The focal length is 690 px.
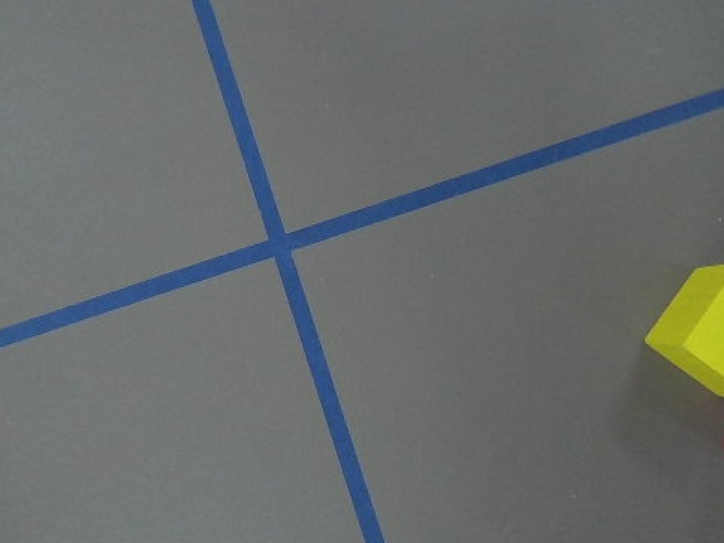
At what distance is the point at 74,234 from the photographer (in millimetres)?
387

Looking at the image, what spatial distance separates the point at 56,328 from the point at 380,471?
0.196m

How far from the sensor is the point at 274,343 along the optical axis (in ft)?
1.250

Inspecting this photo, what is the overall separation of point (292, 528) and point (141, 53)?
0.909ft

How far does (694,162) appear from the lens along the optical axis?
37.7 cm

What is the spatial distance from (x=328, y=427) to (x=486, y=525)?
10.0cm

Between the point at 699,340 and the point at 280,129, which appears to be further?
the point at 280,129

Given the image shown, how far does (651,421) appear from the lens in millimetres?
373

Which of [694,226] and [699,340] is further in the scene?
[694,226]

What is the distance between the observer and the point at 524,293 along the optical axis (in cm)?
37.8

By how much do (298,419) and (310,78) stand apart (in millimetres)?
189

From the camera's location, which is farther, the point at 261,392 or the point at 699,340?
the point at 261,392

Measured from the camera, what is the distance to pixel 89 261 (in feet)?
1.268

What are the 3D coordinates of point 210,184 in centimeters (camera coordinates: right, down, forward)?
(-8.5, -4.8, 38.6)

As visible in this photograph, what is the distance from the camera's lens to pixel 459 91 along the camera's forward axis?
38.3 cm

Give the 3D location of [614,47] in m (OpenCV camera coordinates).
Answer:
(0.138, -0.123, 0.381)

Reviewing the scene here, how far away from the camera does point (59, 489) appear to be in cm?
38.2

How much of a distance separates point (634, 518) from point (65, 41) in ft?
1.343

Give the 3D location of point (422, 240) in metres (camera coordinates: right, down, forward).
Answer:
(0.033, -0.017, 0.381)

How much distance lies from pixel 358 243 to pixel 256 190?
0.209 feet

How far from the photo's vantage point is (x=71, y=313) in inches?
15.19
